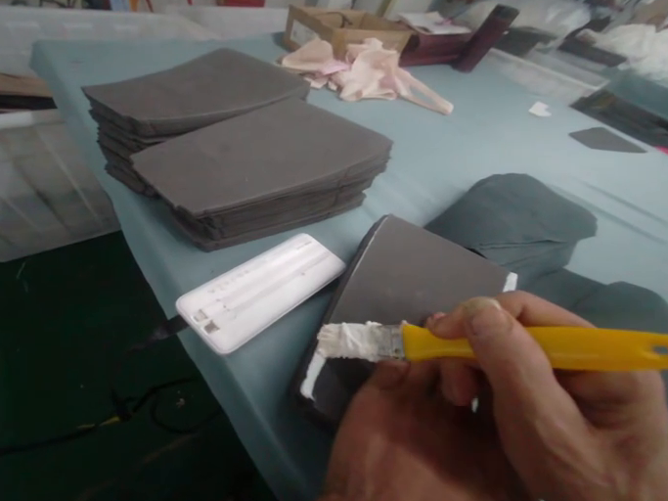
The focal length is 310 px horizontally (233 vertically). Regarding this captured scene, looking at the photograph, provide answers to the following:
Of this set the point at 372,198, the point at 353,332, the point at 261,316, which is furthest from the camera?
the point at 372,198

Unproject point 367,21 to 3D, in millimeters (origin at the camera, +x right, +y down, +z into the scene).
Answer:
(93, -823, 742)

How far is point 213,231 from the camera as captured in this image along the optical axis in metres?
0.272

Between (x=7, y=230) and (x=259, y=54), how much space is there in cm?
91.8

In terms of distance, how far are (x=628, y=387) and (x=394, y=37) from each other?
92.3cm

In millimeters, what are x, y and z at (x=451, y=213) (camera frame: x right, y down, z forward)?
(131, -59, 368)

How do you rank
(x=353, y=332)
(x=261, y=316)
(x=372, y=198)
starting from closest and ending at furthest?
1. (x=353, y=332)
2. (x=261, y=316)
3. (x=372, y=198)

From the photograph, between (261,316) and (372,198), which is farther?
(372,198)

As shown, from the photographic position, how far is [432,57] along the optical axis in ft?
2.661

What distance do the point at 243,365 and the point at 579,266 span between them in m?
0.451

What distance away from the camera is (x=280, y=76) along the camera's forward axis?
0.326 meters

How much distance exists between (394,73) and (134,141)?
2.057ft

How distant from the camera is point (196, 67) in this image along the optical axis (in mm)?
280

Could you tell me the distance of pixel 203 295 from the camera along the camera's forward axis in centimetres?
24.3

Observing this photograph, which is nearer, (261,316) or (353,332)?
(353,332)

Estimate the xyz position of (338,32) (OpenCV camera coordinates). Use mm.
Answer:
(11, -623, 588)

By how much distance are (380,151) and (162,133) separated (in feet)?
0.645

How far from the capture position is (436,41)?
2.548 ft

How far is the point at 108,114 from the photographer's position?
221 mm

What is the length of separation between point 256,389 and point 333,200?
0.233 metres

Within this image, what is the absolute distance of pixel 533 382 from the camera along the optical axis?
0.139 metres

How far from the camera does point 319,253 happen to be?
0.989 feet
